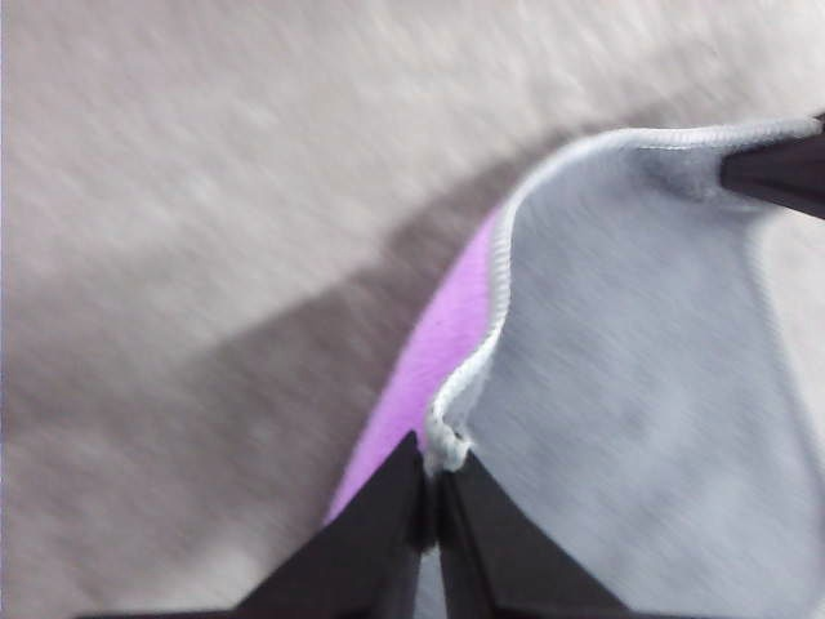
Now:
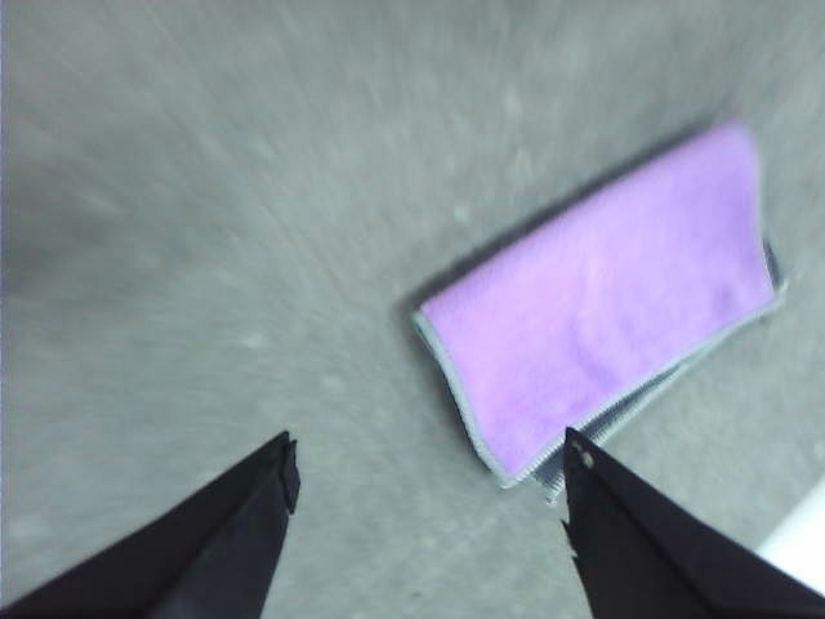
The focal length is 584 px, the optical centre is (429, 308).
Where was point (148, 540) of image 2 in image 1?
on the gripper
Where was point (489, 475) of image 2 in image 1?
out of view
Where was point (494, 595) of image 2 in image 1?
out of view
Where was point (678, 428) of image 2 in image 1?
out of view
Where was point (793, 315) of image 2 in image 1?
out of view
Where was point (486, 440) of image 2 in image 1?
out of view
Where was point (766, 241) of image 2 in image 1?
out of view
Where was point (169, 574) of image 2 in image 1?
on the gripper
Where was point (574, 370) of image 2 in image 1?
out of view
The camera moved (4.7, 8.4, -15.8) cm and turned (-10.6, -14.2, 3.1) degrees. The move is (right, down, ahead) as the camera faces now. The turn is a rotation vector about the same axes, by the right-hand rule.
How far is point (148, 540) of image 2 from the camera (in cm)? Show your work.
Same point in image 1: it moves with the camera, so can't triangulate
Depth by eye ≈ 8.2 cm
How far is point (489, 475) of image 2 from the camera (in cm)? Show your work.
Same point in image 1: out of view, so can't triangulate
Depth by eye ≈ 33.6 cm
